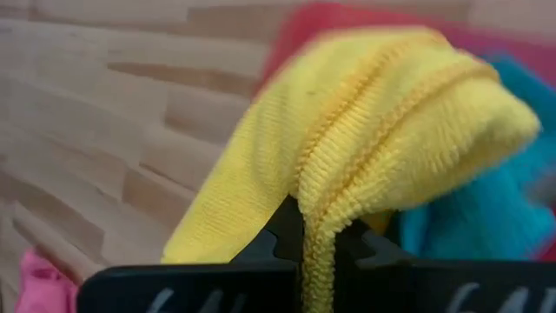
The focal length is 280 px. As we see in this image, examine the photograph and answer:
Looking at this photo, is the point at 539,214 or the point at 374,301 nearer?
the point at 374,301

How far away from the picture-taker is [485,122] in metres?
0.080

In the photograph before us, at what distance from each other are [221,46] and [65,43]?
0.872 ft

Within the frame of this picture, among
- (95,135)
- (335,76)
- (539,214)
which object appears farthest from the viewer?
(95,135)

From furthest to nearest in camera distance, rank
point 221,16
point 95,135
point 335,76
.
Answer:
point 95,135, point 221,16, point 335,76

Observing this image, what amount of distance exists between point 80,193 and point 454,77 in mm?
405

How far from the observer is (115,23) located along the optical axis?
0.314 metres

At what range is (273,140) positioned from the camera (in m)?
0.107

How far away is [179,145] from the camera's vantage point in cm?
26.6

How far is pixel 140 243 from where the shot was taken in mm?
291

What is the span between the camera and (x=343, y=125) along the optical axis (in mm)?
85

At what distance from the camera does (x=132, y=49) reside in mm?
300

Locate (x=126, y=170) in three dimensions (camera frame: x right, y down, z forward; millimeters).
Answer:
(-169, 14, 303)

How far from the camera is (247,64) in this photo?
23.1cm

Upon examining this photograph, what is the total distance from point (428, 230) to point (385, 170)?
0.319 ft

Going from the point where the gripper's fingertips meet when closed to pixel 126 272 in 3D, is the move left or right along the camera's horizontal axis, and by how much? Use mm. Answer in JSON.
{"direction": "left", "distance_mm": 30}

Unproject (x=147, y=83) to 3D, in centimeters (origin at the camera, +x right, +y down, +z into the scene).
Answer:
(-13.9, -7.6, 28.9)

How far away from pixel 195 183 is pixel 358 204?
205 millimetres

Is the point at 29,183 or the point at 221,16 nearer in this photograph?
the point at 221,16

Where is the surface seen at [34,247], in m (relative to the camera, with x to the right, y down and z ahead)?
(-0.355, 0.128, 0.399)

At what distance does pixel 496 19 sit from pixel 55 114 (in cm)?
48.0

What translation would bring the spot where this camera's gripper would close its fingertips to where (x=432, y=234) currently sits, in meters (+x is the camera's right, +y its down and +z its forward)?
(0.072, 0.024, 0.046)

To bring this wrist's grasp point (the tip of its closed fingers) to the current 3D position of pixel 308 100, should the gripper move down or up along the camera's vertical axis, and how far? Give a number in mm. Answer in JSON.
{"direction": "up", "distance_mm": 38}

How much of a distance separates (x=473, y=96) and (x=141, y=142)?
293mm

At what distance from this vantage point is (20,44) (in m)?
0.425

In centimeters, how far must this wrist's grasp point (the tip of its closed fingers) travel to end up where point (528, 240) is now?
11.8
